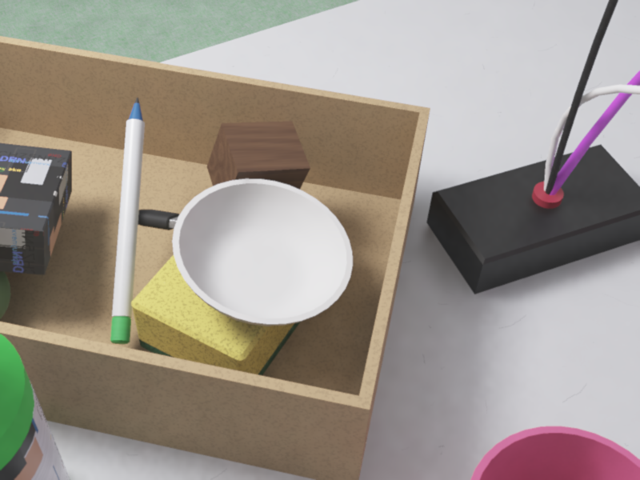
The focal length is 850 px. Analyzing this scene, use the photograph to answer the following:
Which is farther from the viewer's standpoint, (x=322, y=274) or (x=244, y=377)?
(x=322, y=274)

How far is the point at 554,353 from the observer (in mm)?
467

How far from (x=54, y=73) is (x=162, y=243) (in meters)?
0.126

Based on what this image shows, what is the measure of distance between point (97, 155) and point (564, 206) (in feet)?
0.968

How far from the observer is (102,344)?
371 millimetres

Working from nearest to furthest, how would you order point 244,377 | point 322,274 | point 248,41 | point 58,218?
point 244,377
point 322,274
point 58,218
point 248,41

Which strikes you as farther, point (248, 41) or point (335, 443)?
point (248, 41)

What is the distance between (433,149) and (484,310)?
0.443ft

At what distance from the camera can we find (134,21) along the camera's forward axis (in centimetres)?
191.5

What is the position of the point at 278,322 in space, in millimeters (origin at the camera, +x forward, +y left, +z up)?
(394, 19, -38)

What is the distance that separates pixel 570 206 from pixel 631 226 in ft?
0.133

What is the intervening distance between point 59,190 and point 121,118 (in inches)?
3.66

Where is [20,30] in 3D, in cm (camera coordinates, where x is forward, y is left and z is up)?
(187.7, 66.1, 46.3)

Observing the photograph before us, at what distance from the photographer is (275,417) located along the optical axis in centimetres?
37.6

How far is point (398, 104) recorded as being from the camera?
0.486 meters

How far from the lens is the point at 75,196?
20.78 inches

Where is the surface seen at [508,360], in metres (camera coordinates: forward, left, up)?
(0.463, -0.102, -0.065)

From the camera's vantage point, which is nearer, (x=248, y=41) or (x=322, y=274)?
(x=322, y=274)

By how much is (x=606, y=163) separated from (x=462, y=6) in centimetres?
22.3

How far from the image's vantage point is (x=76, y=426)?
427mm

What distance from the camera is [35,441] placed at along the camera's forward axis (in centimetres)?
32.8

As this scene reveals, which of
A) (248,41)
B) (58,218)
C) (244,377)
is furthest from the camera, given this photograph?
(248,41)

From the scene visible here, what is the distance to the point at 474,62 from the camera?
25.13 inches
